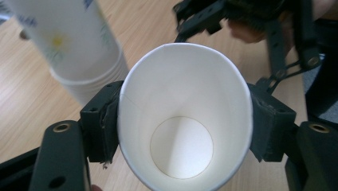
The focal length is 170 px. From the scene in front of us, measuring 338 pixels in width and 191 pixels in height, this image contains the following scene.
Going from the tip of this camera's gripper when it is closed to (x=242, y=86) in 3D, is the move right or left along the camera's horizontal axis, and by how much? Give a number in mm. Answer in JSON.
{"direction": "right", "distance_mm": 28}

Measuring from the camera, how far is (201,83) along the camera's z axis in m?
0.111

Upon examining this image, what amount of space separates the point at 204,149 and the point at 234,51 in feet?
0.769

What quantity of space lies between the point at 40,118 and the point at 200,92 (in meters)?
0.247

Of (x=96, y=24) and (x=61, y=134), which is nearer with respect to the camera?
(x=61, y=134)

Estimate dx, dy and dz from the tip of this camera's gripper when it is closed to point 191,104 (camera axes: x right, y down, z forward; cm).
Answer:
(0.8, 0.5, 2.2)

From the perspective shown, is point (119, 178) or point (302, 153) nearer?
point (302, 153)

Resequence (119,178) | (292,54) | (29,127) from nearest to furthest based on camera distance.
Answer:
(119,178) → (29,127) → (292,54)

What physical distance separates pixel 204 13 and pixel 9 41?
388mm

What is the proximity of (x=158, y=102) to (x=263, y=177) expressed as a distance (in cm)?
16.7

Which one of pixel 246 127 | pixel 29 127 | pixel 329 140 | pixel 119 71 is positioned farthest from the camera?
pixel 29 127

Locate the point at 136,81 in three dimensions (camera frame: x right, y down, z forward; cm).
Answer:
(-1.8, -0.8, 9.6)

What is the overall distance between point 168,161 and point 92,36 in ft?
0.374

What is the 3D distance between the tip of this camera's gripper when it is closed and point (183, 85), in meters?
0.011

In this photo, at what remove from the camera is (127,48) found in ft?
1.051

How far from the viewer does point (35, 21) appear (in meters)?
0.112

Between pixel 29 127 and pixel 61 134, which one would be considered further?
pixel 29 127

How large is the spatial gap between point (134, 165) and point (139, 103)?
3.9cm

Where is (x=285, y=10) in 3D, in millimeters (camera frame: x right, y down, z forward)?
(95, -69, 140)

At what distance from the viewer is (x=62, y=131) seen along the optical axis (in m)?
0.067

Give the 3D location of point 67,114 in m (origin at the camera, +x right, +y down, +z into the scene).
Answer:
(-0.148, 0.028, 0.250)

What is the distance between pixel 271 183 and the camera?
7.75 inches

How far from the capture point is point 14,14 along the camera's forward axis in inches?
4.42

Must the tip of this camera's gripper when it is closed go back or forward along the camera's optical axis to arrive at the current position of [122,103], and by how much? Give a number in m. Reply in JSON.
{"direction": "back", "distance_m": 0.024}

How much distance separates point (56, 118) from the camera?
0.247 metres

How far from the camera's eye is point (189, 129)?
143 millimetres

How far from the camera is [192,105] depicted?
0.440 feet
